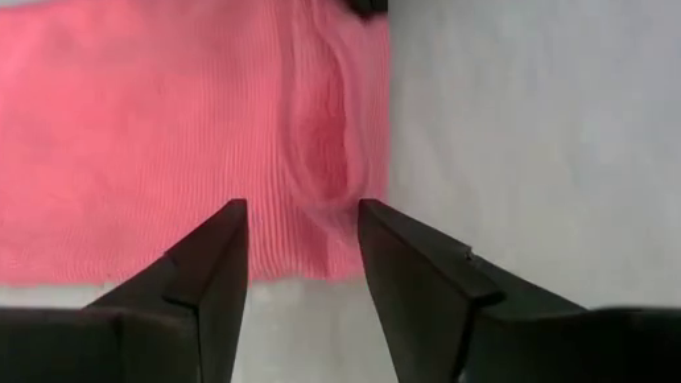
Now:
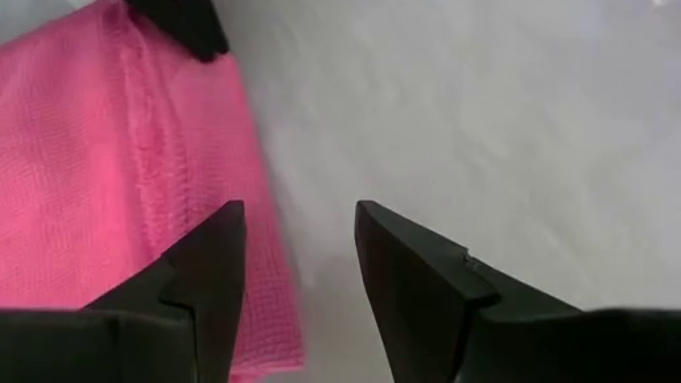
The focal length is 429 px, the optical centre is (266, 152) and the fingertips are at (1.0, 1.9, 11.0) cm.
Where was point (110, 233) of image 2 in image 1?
[254, 140]
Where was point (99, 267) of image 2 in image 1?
[242, 160]
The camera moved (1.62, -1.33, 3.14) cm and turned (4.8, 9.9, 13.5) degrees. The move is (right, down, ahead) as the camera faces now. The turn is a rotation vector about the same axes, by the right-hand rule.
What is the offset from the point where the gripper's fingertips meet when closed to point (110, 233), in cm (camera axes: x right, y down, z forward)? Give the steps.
Match in image 1: (254, 140)
Lens distortion: small
Without the rotation = (254, 140) rotated by (-4.8, -9.9, -13.5) degrees = (181, 188)
Parallax in x = 181 - 110 = 71 px
Pixels from centre = 181 - 266 = -85 px
Depth = (focal length * move right - pixels from centre * move ahead) / parallax = (429 * 1.62 - (-85) * 3.14) / 71 = (694.98 - (-266.9)) / 71 = 961.88 / 71 = 13.5 cm
Right of the camera = (x - centre x) * depth / focal length = (110 - 266) * 13.5 / 429 = -4.9 cm
Down from the camera = (y - centre y) * depth / focal length = (233 - 152) * 13.5 / 429 = 2.5 cm
From the fingertips = (right, down, depth) - fingertips = (-4.9, 2.5, 13.5) - (1.0, 1.9, 11.0) = (-5.9, 0.6, 2.5) cm
Would the fingertips close on that exact spot? no
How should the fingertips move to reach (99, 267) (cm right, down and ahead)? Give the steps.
Match in image 1: (242, 160)
Lens distortion: small
Without the rotation = (242, 160) rotated by (-4.8, -9.9, -13.5) degrees = (173, 211)
Parallax in x = 173 - 99 = 74 px
Pixels from centre = 173 - 266 = -93 px
Depth = (focal length * move right - pixels from centre * move ahead) / parallax = (429 * 1.62 - (-93) * 3.14) / 74 = (694.98 - (-292.02)) / 74 = 987 / 74 = 13.3 cm
Right of the camera = (x - centre x) * depth / focal length = (99 - 266) * 13.3 / 429 = -5.2 cm
Down from the camera = (y - centre y) * depth / focal length = (267 - 152) * 13.3 / 429 = 3.6 cm
From the fingertips = (right, down, depth) - fingertips = (-5.2, 3.6, 13.3) - (1.0, 1.9, 11.0) = (-6.2, 1.7, 2.3) cm
Would the fingertips close on that exact spot? no
